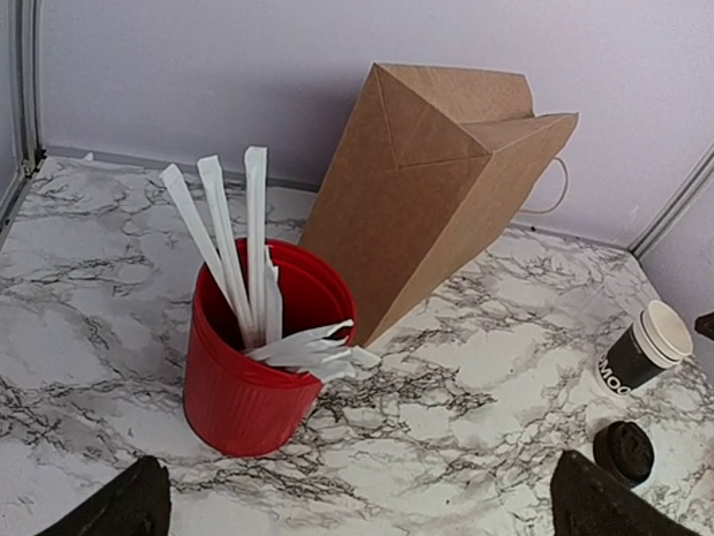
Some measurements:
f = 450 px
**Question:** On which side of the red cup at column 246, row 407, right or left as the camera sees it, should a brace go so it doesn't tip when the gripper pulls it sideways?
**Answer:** right

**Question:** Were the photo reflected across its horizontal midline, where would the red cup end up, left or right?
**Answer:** left

